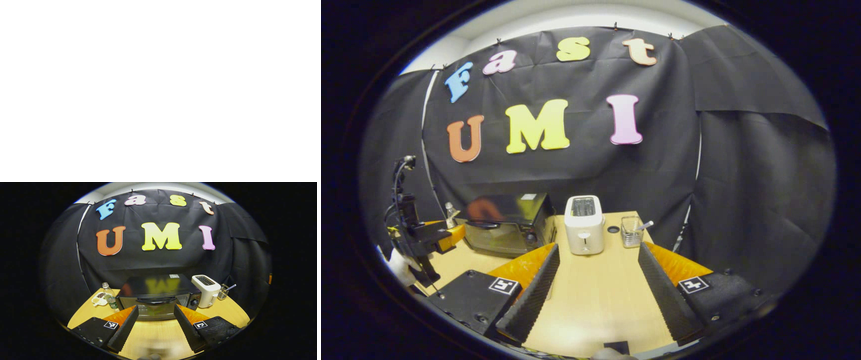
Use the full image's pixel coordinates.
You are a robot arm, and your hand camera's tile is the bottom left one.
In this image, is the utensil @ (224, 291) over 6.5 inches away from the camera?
yep
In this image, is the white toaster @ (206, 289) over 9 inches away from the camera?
yep
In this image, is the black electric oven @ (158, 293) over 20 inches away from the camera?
nope
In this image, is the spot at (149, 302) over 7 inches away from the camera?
yep
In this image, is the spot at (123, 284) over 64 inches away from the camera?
nope
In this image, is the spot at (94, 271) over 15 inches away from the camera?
yep
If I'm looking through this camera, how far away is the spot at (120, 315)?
3.8 inches
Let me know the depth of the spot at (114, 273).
25.1 inches
